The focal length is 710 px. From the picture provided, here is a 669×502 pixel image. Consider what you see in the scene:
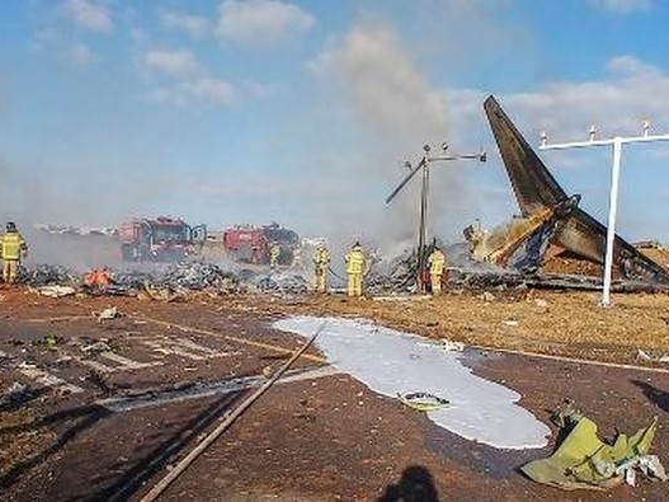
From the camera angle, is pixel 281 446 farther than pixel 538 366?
No

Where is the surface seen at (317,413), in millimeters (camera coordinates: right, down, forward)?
(-160, 1559, 6840)

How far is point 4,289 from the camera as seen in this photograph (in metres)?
16.6

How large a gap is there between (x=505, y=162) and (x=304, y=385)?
53.7ft

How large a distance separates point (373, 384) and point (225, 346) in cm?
302

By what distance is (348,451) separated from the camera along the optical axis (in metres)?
5.75

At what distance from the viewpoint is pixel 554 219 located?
71.8 feet

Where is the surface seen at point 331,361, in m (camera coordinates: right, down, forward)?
(-0.04, 1.47, 9.52)

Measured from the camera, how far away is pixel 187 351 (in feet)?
32.6

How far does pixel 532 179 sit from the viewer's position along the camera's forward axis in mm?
22118

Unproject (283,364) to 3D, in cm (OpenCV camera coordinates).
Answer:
(-65, 144, 909)

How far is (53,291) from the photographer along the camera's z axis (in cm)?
1613

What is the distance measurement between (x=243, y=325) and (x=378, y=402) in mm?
5859

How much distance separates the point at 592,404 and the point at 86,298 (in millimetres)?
11754

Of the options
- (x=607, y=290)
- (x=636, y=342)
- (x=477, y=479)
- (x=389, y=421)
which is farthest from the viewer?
(x=607, y=290)

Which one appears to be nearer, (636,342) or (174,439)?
(174,439)

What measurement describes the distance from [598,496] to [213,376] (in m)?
4.59

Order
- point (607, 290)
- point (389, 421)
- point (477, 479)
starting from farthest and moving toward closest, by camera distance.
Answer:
point (607, 290)
point (389, 421)
point (477, 479)

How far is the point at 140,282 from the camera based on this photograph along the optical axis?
21.0m

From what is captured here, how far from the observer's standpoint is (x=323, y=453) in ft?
18.6

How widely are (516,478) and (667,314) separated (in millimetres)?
12651

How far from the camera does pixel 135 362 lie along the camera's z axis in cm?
891
